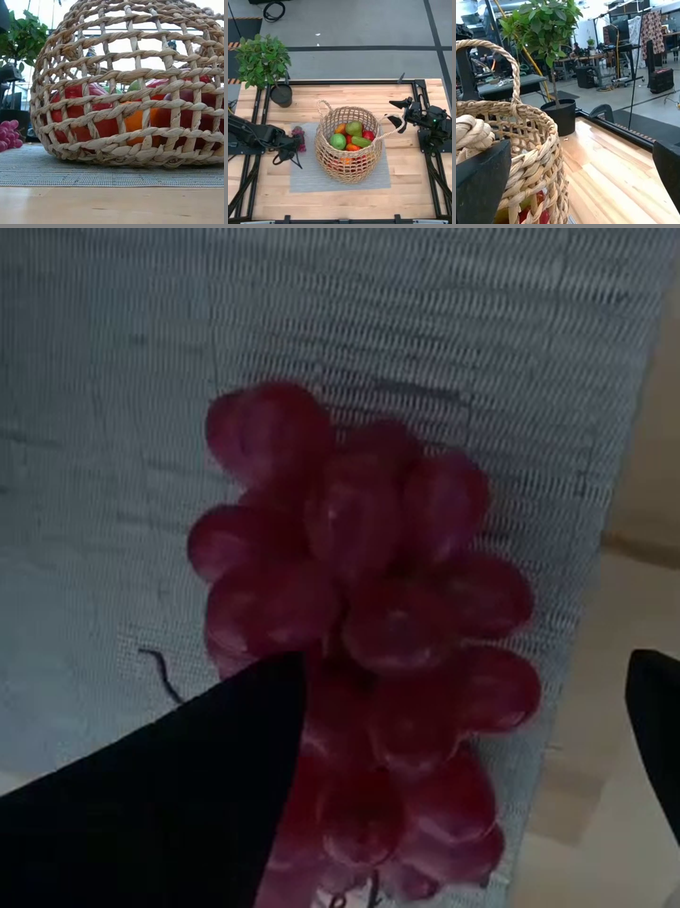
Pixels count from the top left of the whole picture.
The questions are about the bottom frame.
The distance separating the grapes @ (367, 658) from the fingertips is 2 cm.
